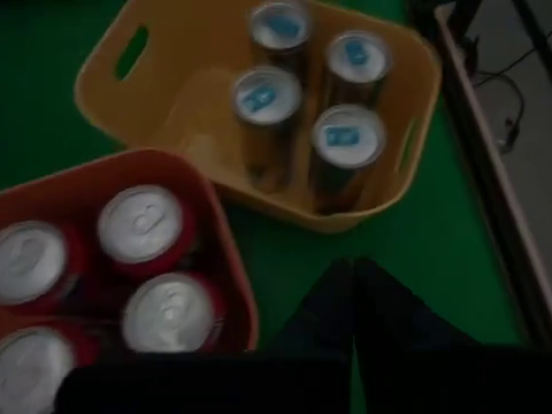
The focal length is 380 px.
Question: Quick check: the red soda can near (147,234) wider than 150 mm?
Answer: No.

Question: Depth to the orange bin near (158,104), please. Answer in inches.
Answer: 15.9 in.

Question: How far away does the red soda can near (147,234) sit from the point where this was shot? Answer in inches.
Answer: 10.1 in.

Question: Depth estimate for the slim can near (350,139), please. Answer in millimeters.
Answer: 274 mm.

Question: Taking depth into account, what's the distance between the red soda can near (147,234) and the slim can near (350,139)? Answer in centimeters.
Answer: 15.7 cm.

